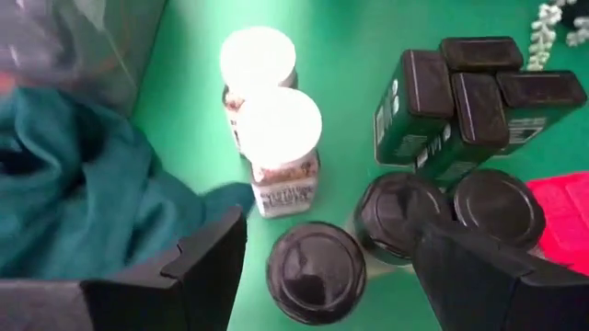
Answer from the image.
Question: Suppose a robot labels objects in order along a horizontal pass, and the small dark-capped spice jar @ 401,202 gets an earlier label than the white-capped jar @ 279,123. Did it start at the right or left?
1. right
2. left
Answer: 1

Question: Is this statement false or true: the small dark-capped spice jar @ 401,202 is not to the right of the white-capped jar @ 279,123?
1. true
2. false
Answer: 2

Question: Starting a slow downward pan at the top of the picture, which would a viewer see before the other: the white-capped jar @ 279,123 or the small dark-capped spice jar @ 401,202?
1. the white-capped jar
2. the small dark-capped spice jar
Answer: 1

